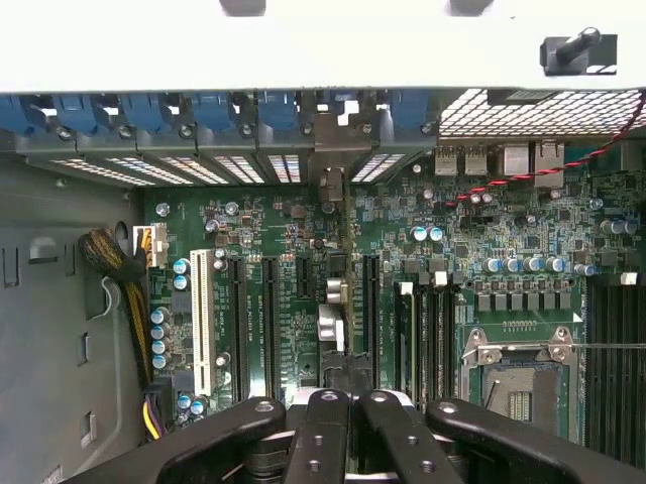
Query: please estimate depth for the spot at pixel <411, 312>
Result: 0.221 m
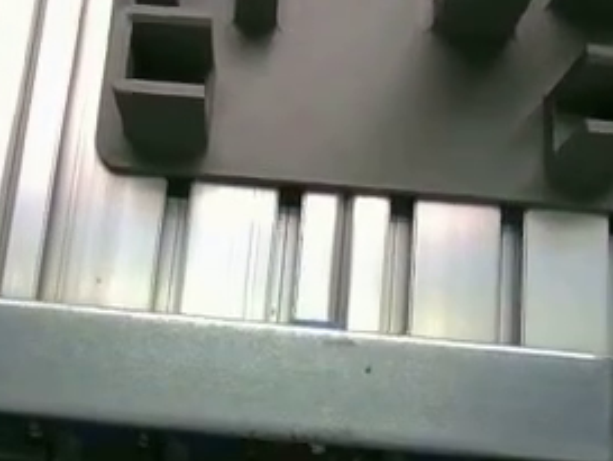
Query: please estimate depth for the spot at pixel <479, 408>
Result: 0.129 m
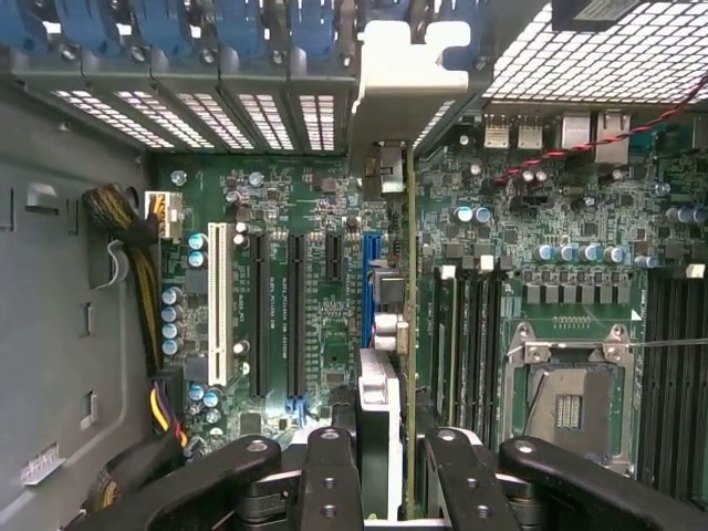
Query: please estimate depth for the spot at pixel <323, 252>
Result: 0.242 m
